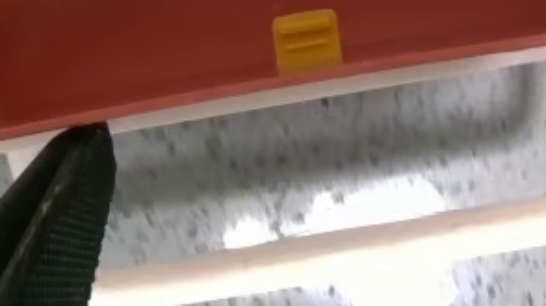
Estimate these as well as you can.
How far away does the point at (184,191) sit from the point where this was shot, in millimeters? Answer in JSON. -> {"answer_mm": 193}
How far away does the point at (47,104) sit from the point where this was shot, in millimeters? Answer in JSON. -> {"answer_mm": 171}
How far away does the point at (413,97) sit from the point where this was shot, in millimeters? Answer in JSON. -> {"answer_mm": 186}
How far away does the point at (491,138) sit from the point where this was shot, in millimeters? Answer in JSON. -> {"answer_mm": 189}
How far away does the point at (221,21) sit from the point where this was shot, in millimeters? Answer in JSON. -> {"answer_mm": 169}
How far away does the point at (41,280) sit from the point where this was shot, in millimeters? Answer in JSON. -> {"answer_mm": 84}
